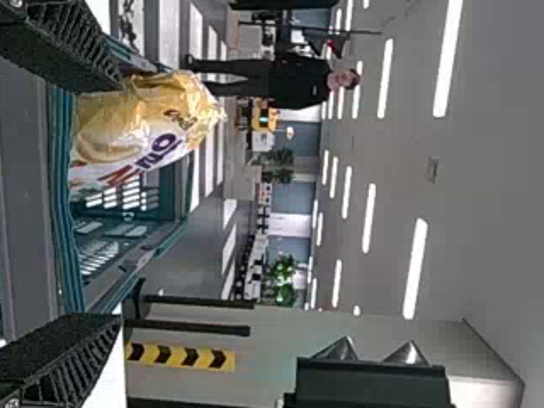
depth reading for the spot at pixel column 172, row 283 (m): 3.73
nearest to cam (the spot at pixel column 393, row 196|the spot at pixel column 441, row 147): spot at pixel column 441, row 147
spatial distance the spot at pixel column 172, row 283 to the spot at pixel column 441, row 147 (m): 3.12
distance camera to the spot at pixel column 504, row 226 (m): 2.74
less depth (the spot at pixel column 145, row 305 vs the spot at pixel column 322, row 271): spot at pixel column 145, row 305
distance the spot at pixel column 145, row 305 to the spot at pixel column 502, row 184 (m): 2.87
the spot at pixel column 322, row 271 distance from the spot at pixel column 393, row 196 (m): 4.47
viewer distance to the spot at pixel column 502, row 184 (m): 2.79
